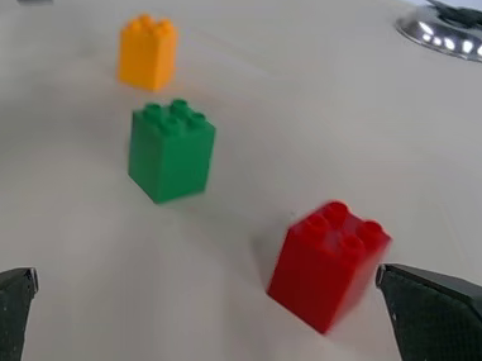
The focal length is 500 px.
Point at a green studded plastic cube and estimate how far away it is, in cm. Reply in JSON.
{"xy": [172, 136], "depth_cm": 23.3}
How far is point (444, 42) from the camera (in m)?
0.535
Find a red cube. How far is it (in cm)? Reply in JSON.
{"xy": [333, 250], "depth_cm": 18.6}
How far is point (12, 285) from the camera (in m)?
0.092
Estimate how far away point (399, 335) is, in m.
0.097
